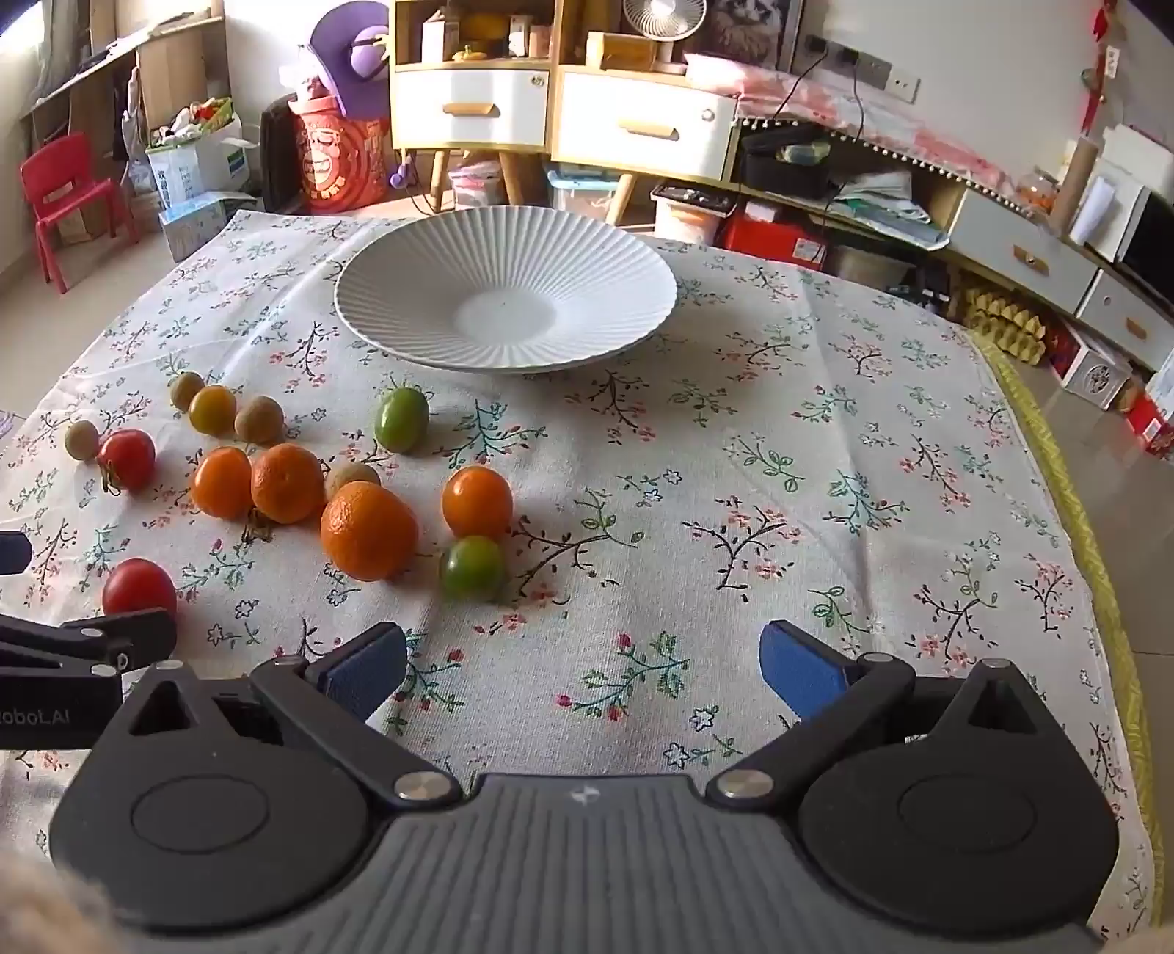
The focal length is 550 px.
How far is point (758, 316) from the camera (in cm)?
36.8
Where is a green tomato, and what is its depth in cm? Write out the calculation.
Pixel: (470, 564)
Endpoints: (439, 568), (505, 568)
Apparent span = 505 - 439 = 66 px
Physical span ~ 2.6 cm
Distance = focal length * physical span / apparent span = 550 * 2.6 / 66 = 21.7 cm
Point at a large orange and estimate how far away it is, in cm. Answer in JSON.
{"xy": [368, 528], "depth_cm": 19.4}
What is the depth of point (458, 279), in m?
0.345
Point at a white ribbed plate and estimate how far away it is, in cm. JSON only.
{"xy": [511, 289], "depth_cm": 35.2}
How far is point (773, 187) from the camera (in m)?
0.960
